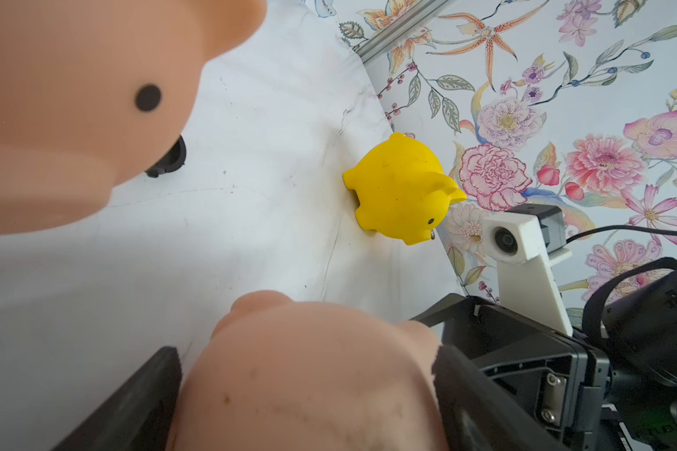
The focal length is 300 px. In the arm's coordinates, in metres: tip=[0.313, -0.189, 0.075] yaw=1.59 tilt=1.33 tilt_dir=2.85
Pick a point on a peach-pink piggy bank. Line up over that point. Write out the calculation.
Peach-pink piggy bank: at (301, 420)
Where the gripper would land: (185, 393)
Offset right in the picture ≈ -0.017 m (as if seen from straight overhead; perspective puts the point's pixel right of the landing spot)
Offset up in the picture ≈ -0.016 m
Picture right, in the arm's axes = (cos(yaw), sin(yaw)) = (cos(1.59), sin(1.59)) = (-0.019, 1.000)
Picture up, in the arm's axes = (-sin(yaw), cos(yaw)) = (-1.000, -0.019)
Move = offset right · picture right + offset up · picture up = -0.017 · (-0.019, 1.000) + (-0.016) · (-1.000, -0.019) = (0.016, -0.017) m
Target = tip + move = (0.313, -0.189) + (0.016, -0.017) = (0.329, -0.206) m
Distance to move = √(0.016² + (-0.017)²) = 0.023 m
Lined up to begin with (within 0.02 m)? 0.023 ≥ 0.02, so no
